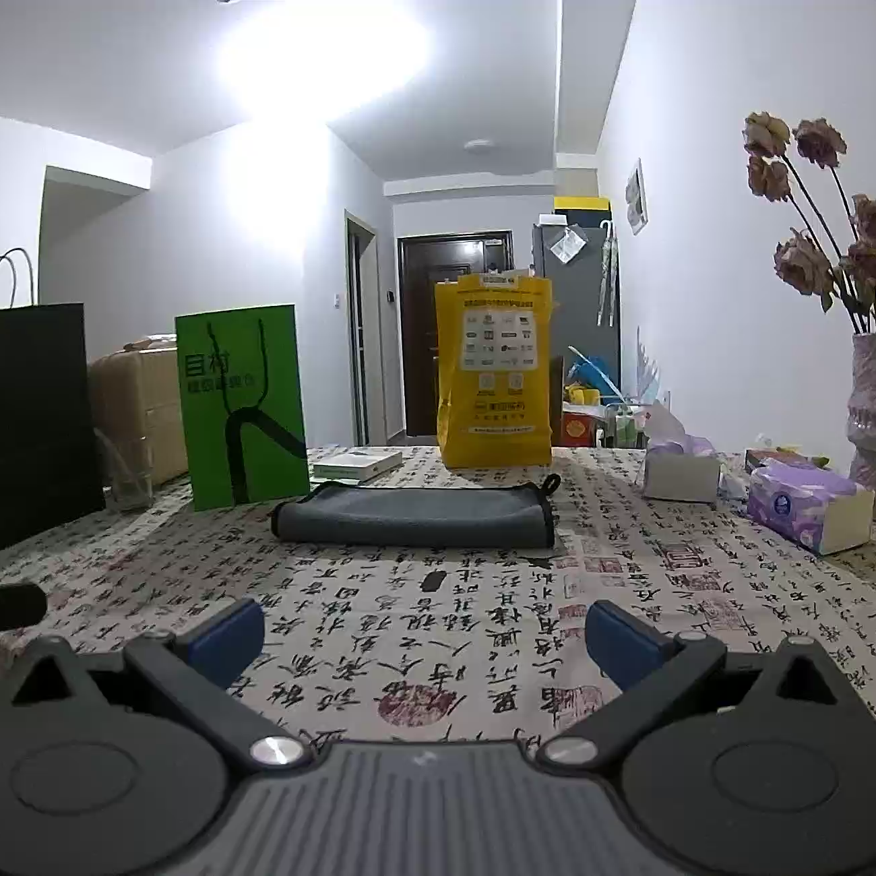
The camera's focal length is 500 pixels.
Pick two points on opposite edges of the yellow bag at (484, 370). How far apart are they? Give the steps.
Actual size ≈ 18.7 cm
Edges: (439, 371), (549, 369)
Apparent size = √((549 - 439)² + (371 - 369)²) = 110 px
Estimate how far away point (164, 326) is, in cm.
316.7
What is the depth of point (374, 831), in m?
0.042
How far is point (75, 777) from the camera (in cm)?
4.1
